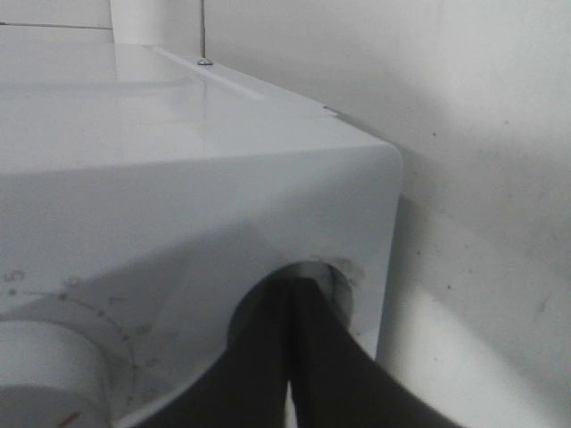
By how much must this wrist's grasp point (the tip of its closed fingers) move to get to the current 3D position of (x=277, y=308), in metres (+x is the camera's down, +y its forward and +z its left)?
(-0.006, -0.021, 0.002)

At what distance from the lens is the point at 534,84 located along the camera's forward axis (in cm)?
9.9

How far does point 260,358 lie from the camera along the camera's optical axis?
0.262 ft

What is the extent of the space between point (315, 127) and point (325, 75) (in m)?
0.061

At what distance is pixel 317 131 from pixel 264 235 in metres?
0.034

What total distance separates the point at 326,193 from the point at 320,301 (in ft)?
0.083

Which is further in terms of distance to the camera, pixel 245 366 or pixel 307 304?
pixel 307 304

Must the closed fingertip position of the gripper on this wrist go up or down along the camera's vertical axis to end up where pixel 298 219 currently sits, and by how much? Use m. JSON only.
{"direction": "up", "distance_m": 0.026}

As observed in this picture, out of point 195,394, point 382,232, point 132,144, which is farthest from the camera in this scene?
point 382,232

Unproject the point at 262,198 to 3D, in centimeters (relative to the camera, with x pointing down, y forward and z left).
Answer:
(0.0, 9.9, 0.5)

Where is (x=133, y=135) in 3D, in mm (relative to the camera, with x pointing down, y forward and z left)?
(-14, 103, 35)

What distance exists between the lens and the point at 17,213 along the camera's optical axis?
7.9 centimetres

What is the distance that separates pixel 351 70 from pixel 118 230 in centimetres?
10.7

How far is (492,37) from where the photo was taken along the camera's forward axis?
0.107m

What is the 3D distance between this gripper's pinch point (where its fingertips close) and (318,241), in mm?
24

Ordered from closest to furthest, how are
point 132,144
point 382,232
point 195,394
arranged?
point 195,394, point 132,144, point 382,232

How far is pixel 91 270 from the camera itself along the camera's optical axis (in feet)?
0.287

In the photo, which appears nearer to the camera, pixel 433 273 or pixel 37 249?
pixel 37 249

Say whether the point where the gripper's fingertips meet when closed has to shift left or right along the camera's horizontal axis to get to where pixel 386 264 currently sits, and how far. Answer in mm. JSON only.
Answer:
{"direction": "right", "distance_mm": 28}

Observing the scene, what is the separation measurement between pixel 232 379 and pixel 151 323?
0.032m

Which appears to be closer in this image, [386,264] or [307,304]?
[307,304]

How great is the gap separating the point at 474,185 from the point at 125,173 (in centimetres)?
8.5

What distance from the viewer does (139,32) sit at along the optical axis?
580 mm

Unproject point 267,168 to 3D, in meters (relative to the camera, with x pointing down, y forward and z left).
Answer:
(-0.006, 0.098, 0.004)

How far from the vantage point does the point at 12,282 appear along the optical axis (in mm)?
82

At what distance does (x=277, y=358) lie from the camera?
8.1 cm

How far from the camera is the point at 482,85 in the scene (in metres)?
0.111
